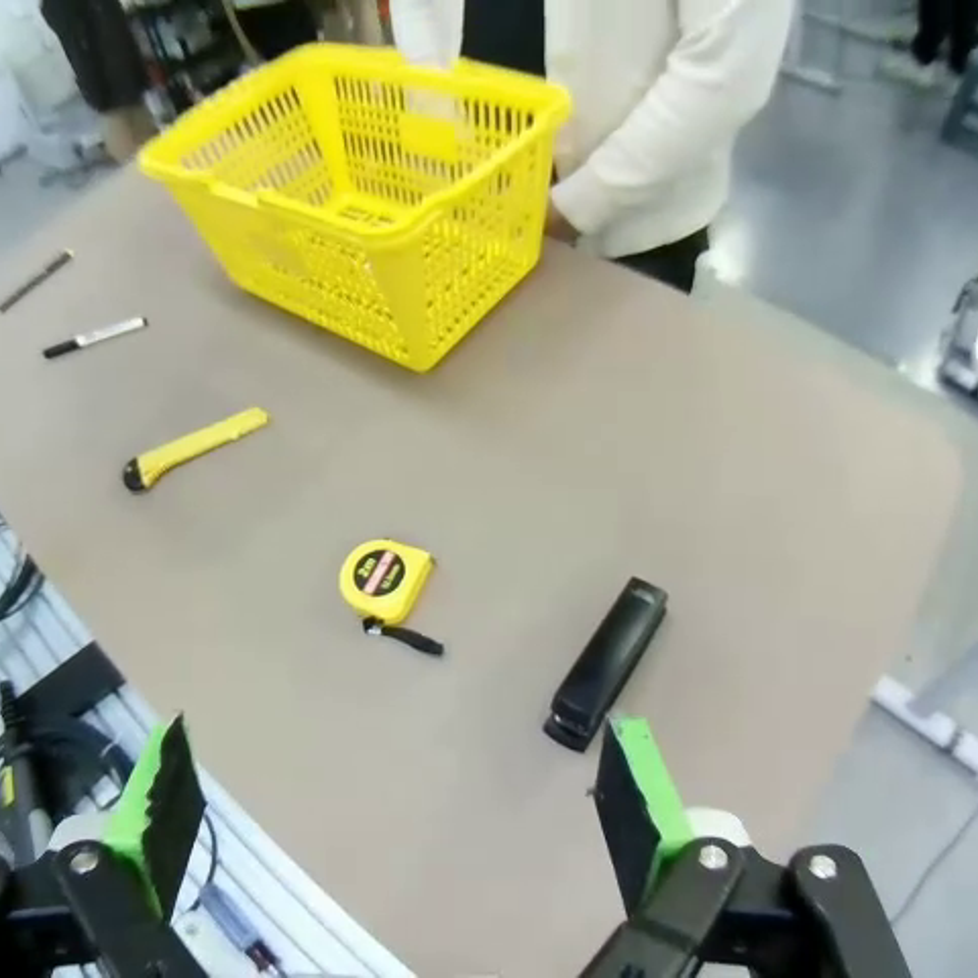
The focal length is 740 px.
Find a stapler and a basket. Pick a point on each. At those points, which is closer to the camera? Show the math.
Stapler: at (608, 661), depth ≈ 44.6 cm
Basket: at (359, 168), depth ≈ 79.0 cm
Depths: 44.6 < 79.0
Answer: stapler
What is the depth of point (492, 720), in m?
0.482
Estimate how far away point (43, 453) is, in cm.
71.7
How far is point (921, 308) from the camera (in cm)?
172.0
